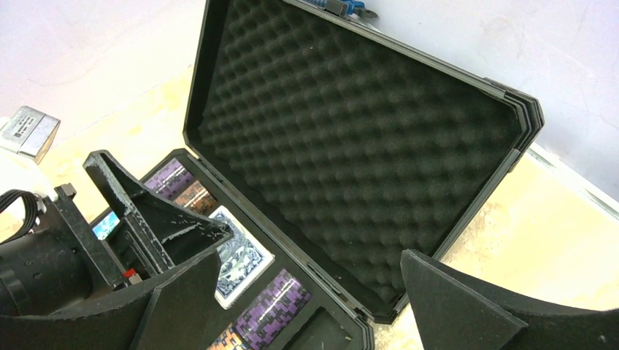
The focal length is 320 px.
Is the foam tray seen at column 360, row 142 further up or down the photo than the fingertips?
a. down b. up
b.

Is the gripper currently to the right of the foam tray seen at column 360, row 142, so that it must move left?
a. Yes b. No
b.

